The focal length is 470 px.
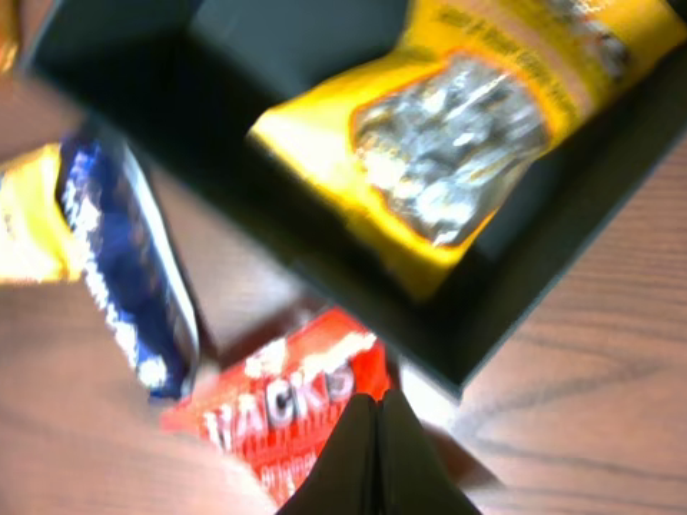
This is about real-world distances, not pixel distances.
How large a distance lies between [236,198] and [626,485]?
0.26 m

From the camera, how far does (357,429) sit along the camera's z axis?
0.08 m

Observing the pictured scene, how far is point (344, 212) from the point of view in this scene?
0.21 metres

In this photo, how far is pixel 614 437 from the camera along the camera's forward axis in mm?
242

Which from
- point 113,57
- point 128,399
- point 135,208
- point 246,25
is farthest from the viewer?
point 128,399

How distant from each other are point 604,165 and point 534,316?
0.09 metres

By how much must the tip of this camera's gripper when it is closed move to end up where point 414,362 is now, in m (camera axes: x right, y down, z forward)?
(0.018, 0.002, 0.065)

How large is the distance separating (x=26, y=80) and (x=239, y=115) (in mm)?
114

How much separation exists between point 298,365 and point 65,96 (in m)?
0.14

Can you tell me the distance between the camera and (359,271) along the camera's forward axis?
21.9 centimetres

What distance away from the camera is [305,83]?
0.23 metres

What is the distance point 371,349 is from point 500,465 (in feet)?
0.37

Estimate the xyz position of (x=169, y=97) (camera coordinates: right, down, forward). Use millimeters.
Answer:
(-86, -79, 236)

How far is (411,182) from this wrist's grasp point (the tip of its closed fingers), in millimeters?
123

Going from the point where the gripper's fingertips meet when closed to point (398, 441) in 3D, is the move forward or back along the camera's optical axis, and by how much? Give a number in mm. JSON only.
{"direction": "back", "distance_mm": 23}

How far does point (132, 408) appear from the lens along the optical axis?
0.28 m

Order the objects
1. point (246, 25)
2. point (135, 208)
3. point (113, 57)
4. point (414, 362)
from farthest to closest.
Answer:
point (135, 208), point (246, 25), point (113, 57), point (414, 362)

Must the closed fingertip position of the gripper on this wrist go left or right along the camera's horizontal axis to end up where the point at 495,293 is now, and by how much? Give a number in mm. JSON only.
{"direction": "right", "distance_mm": 60}

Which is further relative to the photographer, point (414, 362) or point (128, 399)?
point (128, 399)

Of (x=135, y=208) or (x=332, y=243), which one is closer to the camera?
(x=332, y=243)

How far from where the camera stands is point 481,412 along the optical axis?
0.822 feet

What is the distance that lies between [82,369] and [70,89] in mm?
176

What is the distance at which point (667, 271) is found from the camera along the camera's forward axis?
22.2cm

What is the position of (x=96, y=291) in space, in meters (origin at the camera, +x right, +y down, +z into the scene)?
(-0.125, 0.017, 0.243)

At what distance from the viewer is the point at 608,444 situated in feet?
0.80

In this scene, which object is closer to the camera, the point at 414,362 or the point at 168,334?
the point at 414,362

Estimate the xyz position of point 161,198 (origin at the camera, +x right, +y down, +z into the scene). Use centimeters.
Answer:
(-9.7, -3.2, 25.4)
